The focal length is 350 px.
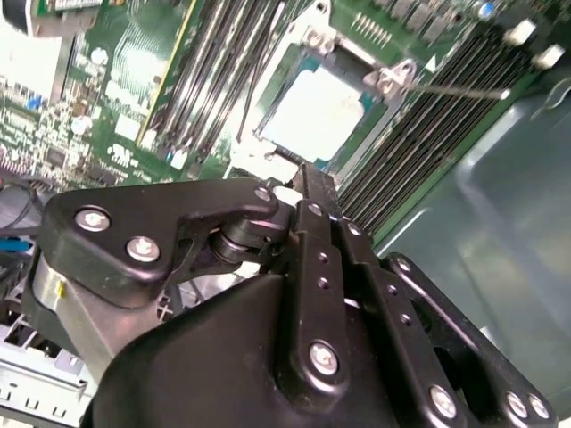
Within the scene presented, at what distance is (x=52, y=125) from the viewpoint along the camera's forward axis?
0.221 metres

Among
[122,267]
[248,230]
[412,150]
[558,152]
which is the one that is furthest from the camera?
[412,150]

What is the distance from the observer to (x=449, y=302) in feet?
0.375

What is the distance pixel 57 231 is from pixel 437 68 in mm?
195

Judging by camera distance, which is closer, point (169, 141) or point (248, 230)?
point (248, 230)

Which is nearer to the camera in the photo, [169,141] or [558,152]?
[558,152]

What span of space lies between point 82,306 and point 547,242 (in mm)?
168

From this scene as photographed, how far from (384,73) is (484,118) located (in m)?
0.066

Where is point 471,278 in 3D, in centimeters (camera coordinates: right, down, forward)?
(9.1, 3.3, 17.1)

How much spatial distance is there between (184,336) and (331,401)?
0.028m

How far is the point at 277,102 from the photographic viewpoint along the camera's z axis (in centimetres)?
20.1

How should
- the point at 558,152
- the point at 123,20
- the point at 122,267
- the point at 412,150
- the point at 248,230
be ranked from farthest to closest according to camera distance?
the point at 412,150
the point at 123,20
the point at 558,152
the point at 248,230
the point at 122,267

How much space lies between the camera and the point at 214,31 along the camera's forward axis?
0.605 ft

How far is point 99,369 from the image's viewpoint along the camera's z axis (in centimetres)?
6.7

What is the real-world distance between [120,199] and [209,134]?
140 mm

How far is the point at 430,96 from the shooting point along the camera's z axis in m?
0.199

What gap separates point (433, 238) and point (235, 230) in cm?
14.4

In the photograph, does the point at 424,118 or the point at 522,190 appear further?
the point at 424,118

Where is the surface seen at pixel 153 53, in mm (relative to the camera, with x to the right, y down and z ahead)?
(-72, -88, 194)

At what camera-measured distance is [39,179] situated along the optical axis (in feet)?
0.797

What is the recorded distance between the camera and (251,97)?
0.186 metres

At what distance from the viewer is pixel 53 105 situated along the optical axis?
0.701ft

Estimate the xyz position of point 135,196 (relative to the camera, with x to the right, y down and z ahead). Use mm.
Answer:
(-37, -4, 86)
